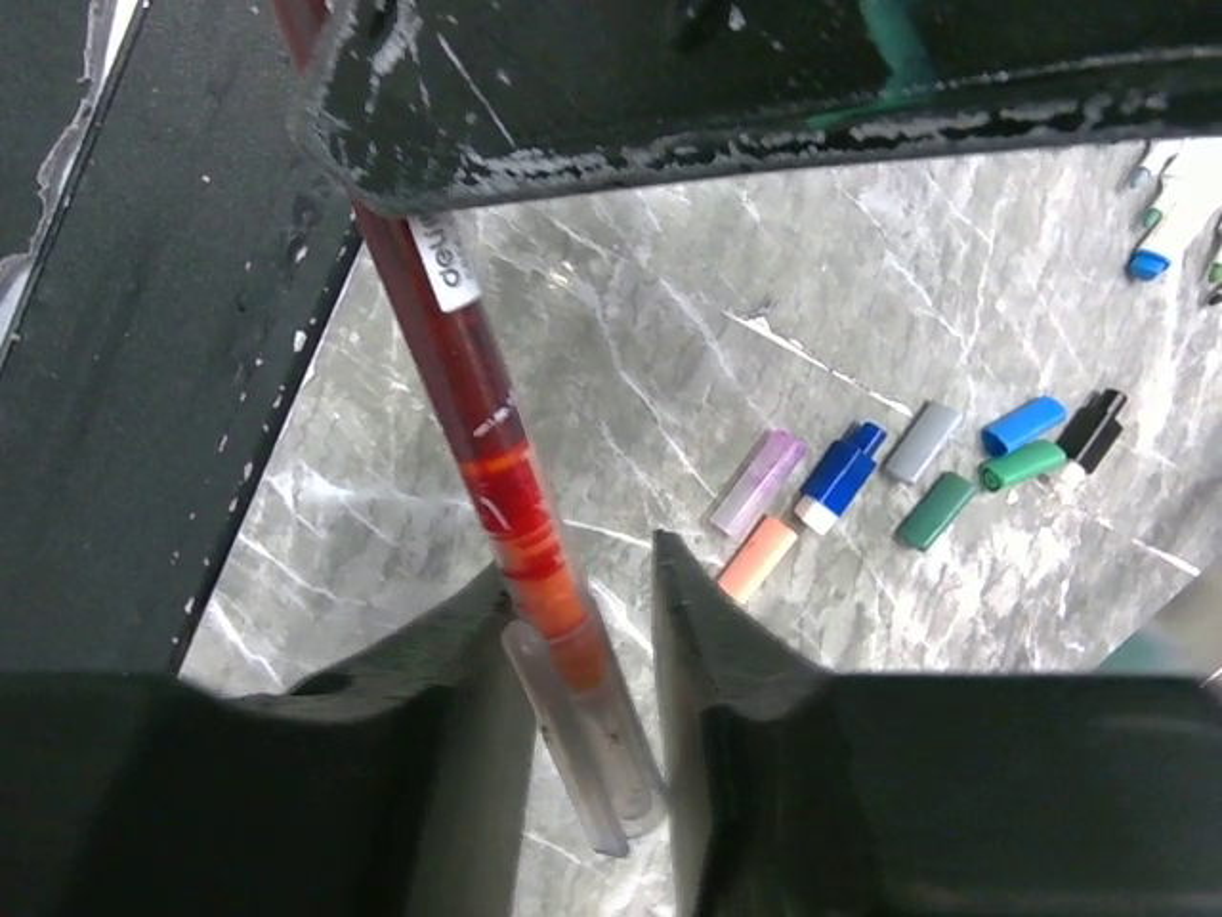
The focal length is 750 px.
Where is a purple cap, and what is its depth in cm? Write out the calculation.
Position in the image: (778, 457)
Edge pixels: (724, 530), (792, 436)
Size in pixels = sqrt((792 - 724)^2 + (530 - 436)^2) = 116 px
Physical size: about 3.8 cm
Depth = focal length * physical size / size in pixels = 750 * 3.8 / 116 = 24.6 cm
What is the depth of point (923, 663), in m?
0.303
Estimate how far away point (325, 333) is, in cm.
20.3
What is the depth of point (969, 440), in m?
0.283
